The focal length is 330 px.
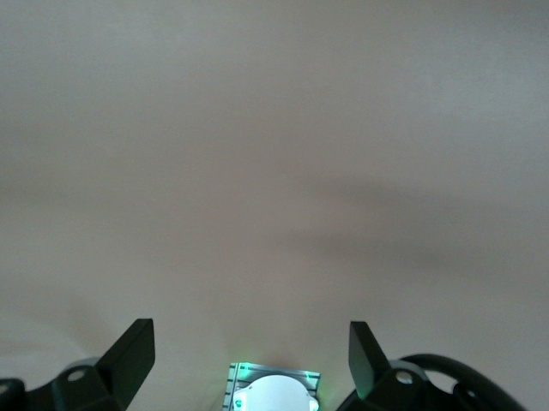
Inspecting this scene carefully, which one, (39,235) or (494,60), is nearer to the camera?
(494,60)

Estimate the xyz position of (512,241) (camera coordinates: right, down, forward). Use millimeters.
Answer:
(440, 66, 614)

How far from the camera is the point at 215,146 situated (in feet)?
1.796

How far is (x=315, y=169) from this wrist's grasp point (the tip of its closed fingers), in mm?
424

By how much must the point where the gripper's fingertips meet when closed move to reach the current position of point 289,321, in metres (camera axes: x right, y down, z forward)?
(0.037, 0.172, 0.503)

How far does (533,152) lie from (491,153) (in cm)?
7.2

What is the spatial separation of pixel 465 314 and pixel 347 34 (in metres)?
0.578

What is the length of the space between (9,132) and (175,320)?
1.442 ft

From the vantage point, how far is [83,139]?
0.541 m

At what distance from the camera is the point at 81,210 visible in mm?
582

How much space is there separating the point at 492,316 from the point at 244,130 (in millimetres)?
617

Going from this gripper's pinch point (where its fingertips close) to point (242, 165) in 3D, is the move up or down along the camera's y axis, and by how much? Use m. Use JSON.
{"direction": "up", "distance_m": 0.129}

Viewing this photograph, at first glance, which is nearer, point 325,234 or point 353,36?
point 353,36

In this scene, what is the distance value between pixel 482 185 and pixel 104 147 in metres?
0.649

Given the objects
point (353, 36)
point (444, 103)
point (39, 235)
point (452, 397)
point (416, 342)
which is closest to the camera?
point (452, 397)

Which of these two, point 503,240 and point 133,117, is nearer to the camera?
point 133,117

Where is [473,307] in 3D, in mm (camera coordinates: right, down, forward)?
(397, 204, 662)

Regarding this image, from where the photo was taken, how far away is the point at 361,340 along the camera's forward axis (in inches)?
5.07

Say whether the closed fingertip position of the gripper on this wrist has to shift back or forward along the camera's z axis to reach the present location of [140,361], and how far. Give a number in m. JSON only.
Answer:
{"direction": "back", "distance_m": 0.029}

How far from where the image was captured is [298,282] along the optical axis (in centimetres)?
63.7

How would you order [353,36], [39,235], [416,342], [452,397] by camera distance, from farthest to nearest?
1. [416,342]
2. [39,235]
3. [353,36]
4. [452,397]

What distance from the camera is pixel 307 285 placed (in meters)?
0.639

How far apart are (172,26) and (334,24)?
9.40 inches

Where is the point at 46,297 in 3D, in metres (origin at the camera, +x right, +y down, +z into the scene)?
(-0.449, 0.178, 0.642)

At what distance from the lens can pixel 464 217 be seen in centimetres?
59.5

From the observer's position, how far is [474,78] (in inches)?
20.35

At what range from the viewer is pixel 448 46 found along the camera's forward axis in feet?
1.644
